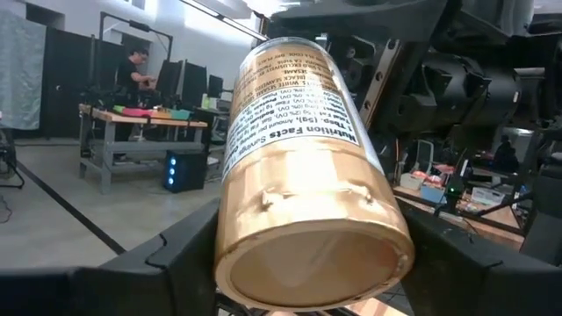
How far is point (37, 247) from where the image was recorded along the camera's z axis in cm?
197.4

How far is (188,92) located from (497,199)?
145.76 inches

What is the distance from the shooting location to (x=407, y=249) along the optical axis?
77 mm

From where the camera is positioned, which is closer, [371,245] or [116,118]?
[371,245]

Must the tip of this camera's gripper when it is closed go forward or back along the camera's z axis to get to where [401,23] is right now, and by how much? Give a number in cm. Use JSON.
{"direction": "forward", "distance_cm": 2.8}

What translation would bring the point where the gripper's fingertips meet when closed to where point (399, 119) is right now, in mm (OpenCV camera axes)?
(66, -46, 75)

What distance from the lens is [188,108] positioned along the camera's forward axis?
3.802 meters

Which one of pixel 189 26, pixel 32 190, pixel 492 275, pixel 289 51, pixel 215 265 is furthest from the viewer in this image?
pixel 189 26

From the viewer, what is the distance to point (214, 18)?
4.487 metres

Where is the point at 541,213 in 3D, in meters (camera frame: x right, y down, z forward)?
(0.374, 0.077, 0.406)

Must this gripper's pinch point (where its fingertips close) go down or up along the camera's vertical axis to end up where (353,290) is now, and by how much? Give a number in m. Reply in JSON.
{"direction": "down", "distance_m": 0.025}

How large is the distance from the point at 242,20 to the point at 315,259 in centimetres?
518.9

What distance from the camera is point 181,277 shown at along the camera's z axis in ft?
0.210

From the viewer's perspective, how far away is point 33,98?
13.078ft

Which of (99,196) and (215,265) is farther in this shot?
(99,196)

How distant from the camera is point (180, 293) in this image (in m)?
0.064

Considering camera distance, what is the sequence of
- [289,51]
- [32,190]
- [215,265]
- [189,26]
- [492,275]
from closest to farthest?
[492,275]
[215,265]
[289,51]
[32,190]
[189,26]

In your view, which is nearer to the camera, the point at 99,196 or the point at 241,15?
the point at 99,196

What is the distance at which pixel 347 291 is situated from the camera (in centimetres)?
9.7

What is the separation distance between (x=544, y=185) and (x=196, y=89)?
13.611 ft

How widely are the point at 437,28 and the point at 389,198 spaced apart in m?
0.109

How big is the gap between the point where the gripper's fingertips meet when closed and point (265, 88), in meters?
0.050

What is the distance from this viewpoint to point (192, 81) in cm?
401.6

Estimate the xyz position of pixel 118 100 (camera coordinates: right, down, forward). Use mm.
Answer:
(-1911, -700, 3276)

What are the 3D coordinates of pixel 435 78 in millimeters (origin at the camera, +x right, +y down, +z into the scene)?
(94, -51, 174)

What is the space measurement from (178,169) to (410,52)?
3522mm

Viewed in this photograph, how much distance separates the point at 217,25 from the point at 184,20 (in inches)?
20.71
